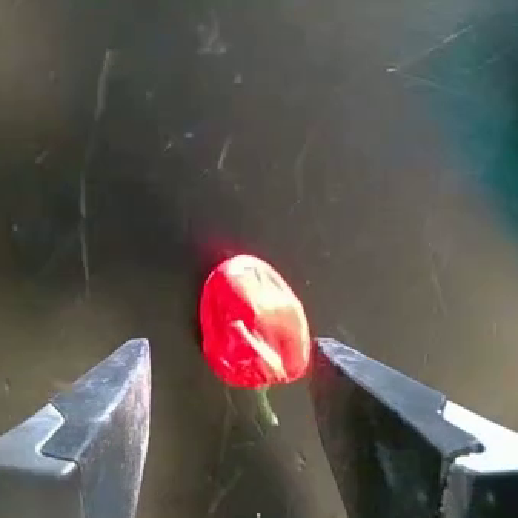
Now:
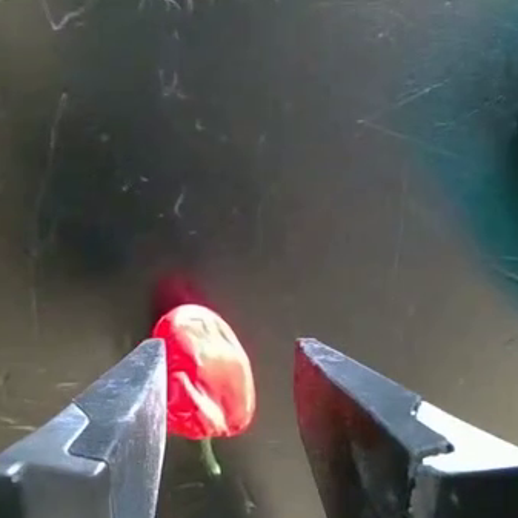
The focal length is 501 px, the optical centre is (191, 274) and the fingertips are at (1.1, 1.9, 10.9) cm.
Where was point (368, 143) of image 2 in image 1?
[398, 92]
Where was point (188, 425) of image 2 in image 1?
[247, 373]
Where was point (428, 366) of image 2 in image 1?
[463, 315]
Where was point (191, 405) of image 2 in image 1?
[250, 351]
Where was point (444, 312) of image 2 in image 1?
[476, 260]
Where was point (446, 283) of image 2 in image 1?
[476, 230]
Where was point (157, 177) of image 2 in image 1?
[200, 132]
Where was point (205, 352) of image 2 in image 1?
[259, 300]
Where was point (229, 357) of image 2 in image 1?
[283, 304]
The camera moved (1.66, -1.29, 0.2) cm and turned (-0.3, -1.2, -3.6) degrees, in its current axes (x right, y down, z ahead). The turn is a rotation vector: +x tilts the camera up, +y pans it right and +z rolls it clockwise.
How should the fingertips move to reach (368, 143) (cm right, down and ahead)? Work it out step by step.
Match in image 1: (398, 92)
Lens distortion: small
Without the rotation = (398, 92) rotated by (0.3, 1.2, 3.6) degrees = (422, 101)
Parallax in x = 422 - 368 = 54 px
Pixels from centre = 422 - 191 = 231 px
Depth = (focal length * move right - pixels from centre * move ahead) / parallax = (501 * 1.66 - 231 * 0.2) / 54 = (831.66 - 46.2) / 54 = 785.46 / 54 = 14.5 cm
Right of the camera = (x - centre x) * depth / focal length = (368 - 191) * 14.5 / 501 = 5.1 cm
Down from the camera = (y - centre y) * depth / focal length = (143 - 274) * 14.5 / 501 = -3.8 cm
From the fingertips = (right, down, depth) - fingertips = (5.1, -3.8, 14.5) - (1.1, 1.9, 10.9) = (4.0, -5.7, 3.6) cm
Would the fingertips close on that exact spot? no
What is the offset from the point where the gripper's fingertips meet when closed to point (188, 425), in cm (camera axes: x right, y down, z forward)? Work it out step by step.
Match in image 1: (247, 373)
Lens distortion: small
Without the rotation = (247, 373) rotated by (0.3, 1.2, 3.6) degrees = (251, 374)
Parallax in x = 251 - 188 = 63 px
Pixels from centre = 251 - 191 = 60 px
Depth = (focal length * move right - pixels from centre * move ahead) / parallax = (501 * 1.66 - 60 * 0.2) / 63 = (831.66 - 12) / 63 = 819.66 / 63 = 13.0 cm
Right of the camera = (x - centre x) * depth / focal length = (188 - 191) * 13.0 / 501 = -0.1 cm
Down from the camera = (y - centre y) * depth / focal length = (425 - 274) * 13.0 / 501 = 3.9 cm
From the fingertips = (right, down, depth) - fingertips = (-0.1, 3.9, 13.0) - (1.1, 1.9, 10.9) = (-1.2, 2.0, 2.1) cm
Would the fingertips close on that exact spot? no
